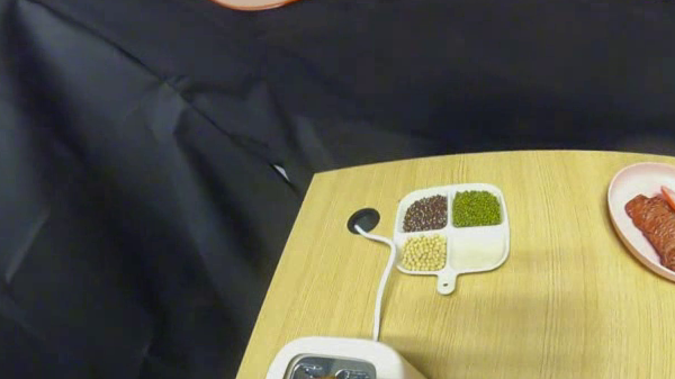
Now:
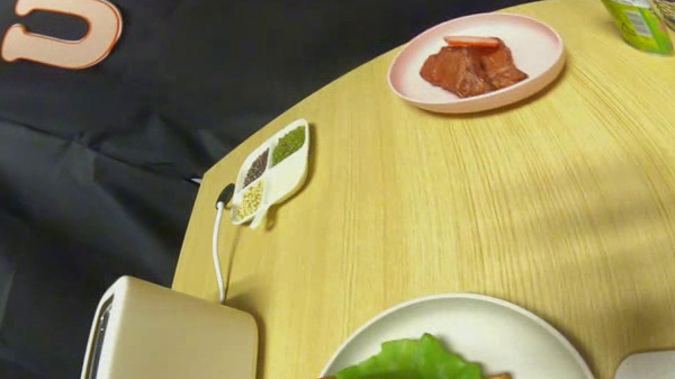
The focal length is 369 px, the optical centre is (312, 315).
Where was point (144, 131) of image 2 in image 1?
[246, 97]
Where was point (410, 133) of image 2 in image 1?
[610, 266]
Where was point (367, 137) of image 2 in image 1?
[568, 245]
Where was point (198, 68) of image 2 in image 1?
[373, 66]
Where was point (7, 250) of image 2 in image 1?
[44, 186]
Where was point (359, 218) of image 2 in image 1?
[561, 329]
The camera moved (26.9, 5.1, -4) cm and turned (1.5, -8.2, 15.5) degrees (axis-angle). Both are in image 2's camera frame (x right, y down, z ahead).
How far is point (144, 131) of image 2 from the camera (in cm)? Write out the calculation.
In image 1: (246, 97)
Lens distortion: too large to triangulate
Estimated depth: about 80.7 cm
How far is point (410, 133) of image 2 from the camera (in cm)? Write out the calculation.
In image 1: (610, 266)
Lens distortion: too large to triangulate
Estimated depth: about 32.1 cm
